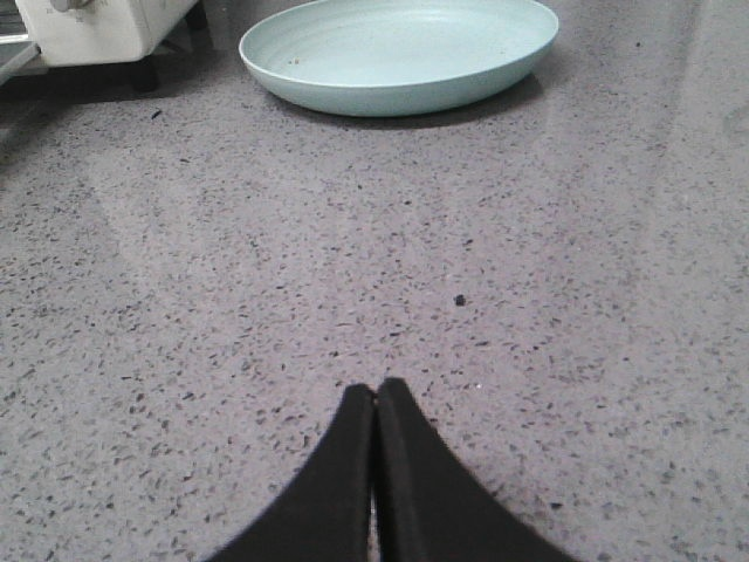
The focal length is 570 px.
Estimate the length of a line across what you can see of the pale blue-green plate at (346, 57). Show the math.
Actual span ≈ 18.1 cm
Edge pixels: (242, 57), (540, 57)
Span in pixels = 540 − 242 = 298 px
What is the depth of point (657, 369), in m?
0.17
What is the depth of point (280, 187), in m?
0.27
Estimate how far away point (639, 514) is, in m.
0.14
